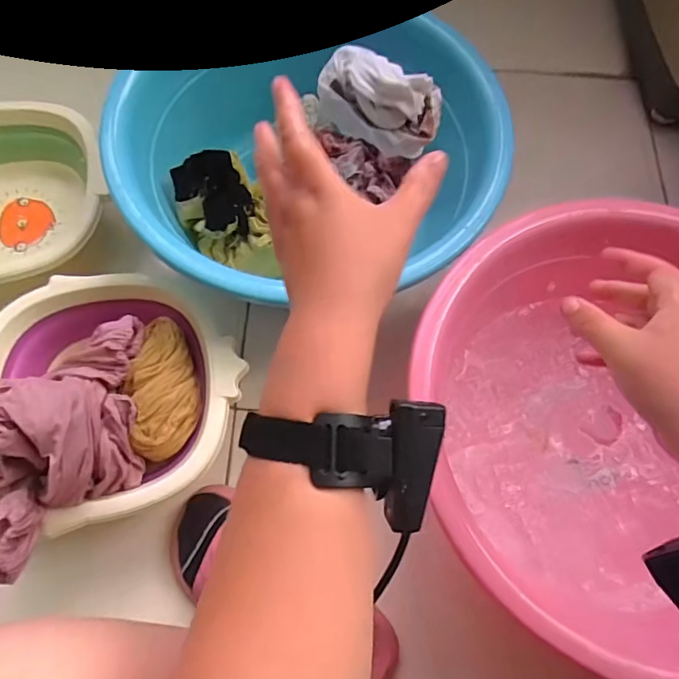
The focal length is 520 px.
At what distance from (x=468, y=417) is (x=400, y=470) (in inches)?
12.47

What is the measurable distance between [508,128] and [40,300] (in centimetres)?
55.6

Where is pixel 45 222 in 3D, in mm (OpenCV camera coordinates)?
(-399, -159, 704)

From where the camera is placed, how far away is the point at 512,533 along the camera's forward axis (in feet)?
1.711

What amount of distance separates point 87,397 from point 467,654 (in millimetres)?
453

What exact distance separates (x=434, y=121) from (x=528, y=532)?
41.3cm

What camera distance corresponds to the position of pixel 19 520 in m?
0.458

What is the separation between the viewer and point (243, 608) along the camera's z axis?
225mm

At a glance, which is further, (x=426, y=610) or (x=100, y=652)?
(x=426, y=610)

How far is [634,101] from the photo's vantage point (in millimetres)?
817

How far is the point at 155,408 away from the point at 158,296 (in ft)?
0.460

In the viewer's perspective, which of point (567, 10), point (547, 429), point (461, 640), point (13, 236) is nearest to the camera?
point (461, 640)

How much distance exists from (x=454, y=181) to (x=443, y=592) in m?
0.472

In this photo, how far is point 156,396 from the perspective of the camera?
540 mm

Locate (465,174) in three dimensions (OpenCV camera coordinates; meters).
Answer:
(0.152, -0.199, 0.625)

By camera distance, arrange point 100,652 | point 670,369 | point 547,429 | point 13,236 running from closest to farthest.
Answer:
1. point 100,652
2. point 670,369
3. point 547,429
4. point 13,236

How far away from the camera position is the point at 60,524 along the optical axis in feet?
1.638

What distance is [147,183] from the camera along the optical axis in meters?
0.592

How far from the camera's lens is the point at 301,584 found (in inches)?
9.01

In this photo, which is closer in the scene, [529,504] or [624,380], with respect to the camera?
[624,380]

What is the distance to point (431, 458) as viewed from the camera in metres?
0.288

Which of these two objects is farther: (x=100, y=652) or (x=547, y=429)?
(x=547, y=429)

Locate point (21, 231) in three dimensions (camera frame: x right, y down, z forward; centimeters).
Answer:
(-43.1, -14.7, 70.1)
